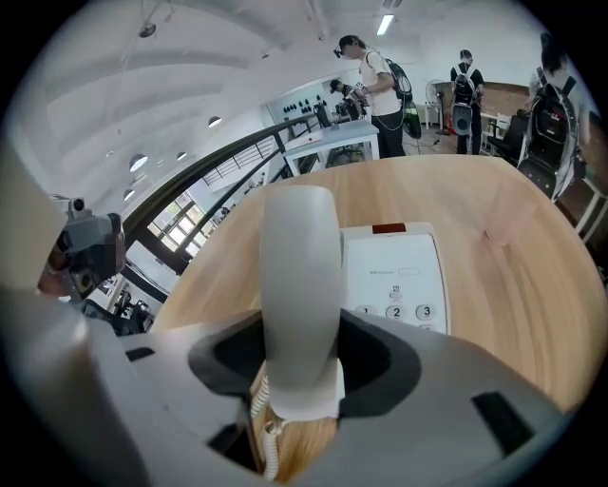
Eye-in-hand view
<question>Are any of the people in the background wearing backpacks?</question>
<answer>Yes, they are.</answer>
<question>Estimate depth: the handset located at <299, 276>. Answer in a sentence.</question>
<answer>The range from the camera to the handset located at <299, 276> is 2.7 inches.</answer>
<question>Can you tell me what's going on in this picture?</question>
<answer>A gripper holds the pale handset of a corded telephone over a wooden table, while people with backpacks stand in the room behind it.</answer>
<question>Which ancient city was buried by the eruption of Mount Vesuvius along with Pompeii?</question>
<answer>Herculaneum</answer>
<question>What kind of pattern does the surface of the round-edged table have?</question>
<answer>Light wood grain</answer>
<question>Measure how far the handset located at <299, 276> and the point at <172, 262> are from each other. Answer in a sentence.</question>
<answer>The straight-line distance between the handset located at <299, 276> and the point at <172, 262> is 26.8 inches.</answer>
<question>What's the z-distance of the point at <269, 125> from the camera? Answer in a sentence.</question>
<answer>The z-distance from the camera to the point at <269, 125> is 187.8 inches.</answer>
